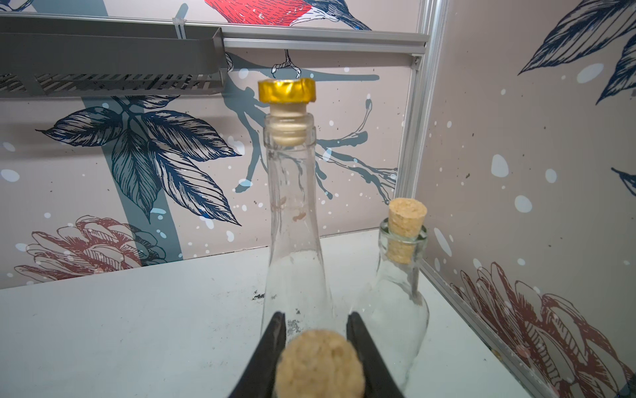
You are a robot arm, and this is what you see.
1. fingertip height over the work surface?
I'd estimate 24.9 centimeters.
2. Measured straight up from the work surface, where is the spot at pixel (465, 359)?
Its height is 0.0 centimeters.
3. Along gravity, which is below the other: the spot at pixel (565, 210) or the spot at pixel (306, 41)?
It's the spot at pixel (565, 210).
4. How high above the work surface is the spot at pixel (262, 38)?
Its height is 40.3 centimeters.
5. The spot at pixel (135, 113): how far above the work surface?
It's 29.2 centimeters up.
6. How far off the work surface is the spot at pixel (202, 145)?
It's 22.9 centimeters up.
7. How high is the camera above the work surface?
The camera is at 33.5 centimeters.
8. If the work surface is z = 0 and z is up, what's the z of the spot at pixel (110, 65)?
It's 35.5 centimeters up.
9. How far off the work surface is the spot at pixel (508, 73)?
It's 34.9 centimeters up.
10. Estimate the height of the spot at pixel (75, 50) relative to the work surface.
It's 36.8 centimeters up.
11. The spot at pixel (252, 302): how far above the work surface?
It's 0.0 centimeters up.
